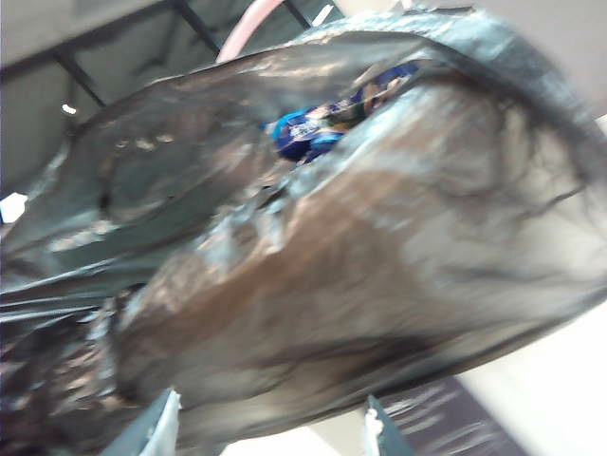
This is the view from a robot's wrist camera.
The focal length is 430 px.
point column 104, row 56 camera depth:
3.102 metres
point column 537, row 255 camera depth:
0.150 metres
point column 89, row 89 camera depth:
3.038 metres
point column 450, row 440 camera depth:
0.185 metres
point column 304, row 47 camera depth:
0.175 metres
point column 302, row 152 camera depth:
0.243 metres
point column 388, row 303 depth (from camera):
0.138 metres
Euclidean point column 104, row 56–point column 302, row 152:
3.416 metres
